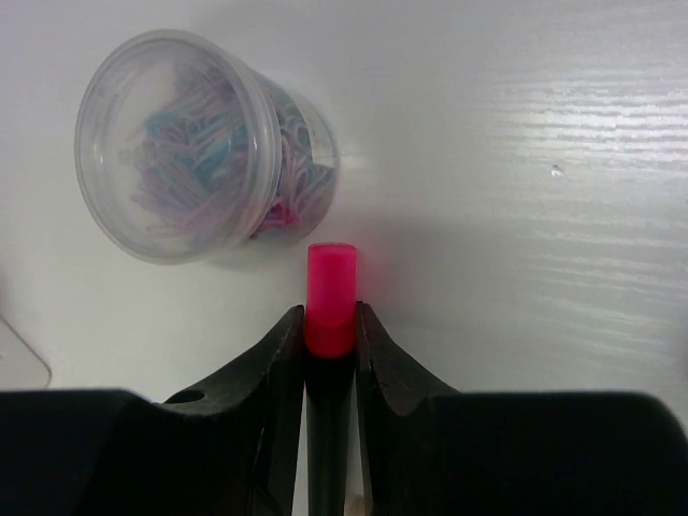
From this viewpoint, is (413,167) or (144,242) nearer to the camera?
(144,242)

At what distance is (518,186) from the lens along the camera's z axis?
132 mm

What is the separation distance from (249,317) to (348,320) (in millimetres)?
54

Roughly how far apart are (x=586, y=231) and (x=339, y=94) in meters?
0.091

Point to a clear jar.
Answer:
[199, 145]

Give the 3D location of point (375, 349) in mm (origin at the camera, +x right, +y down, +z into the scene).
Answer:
(7, 21, 103)

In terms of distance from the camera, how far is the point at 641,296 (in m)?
0.124

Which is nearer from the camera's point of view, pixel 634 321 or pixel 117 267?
pixel 634 321

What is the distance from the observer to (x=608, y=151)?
0.403ft

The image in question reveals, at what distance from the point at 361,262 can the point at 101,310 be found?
4.95 inches

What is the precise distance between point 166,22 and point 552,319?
0.179 meters

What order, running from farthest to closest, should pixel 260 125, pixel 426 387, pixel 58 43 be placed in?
pixel 58 43 → pixel 260 125 → pixel 426 387

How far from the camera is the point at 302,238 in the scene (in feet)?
0.509

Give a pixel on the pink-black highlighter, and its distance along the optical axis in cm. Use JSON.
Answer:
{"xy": [331, 288], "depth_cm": 12.8}

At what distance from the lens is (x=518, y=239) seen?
133 mm

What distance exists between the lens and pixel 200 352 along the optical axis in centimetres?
17.7

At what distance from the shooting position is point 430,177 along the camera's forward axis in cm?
14.0

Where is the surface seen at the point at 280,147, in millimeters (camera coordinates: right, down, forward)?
(-17, -29, 110)

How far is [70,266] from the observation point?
0.639 ft
